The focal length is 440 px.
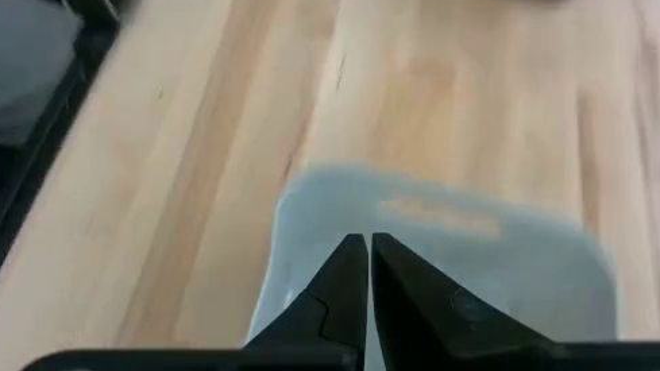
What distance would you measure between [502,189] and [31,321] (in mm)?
268

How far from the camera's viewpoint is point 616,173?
0.28 metres

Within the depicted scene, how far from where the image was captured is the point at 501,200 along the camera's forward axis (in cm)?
26.6

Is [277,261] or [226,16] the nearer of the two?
[277,261]

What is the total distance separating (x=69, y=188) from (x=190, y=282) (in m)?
0.09

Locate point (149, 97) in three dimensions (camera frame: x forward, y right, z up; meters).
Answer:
(0.274, -0.113, 0.055)

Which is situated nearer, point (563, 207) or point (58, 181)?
point (58, 181)

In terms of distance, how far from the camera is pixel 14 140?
1.944ft

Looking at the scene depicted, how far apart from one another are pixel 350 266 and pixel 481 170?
211 millimetres

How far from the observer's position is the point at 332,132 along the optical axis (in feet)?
0.90

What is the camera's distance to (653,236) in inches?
10.43

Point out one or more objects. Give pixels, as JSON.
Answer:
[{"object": "pale bin", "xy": [367, 242]}]

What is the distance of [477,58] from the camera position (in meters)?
0.31

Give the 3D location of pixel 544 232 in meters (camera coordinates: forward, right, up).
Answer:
(0.189, 0.093, -0.021)

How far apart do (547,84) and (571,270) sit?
165mm

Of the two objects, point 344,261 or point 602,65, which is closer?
point 344,261

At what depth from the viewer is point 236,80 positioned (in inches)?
11.21

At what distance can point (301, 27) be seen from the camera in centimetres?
30.6
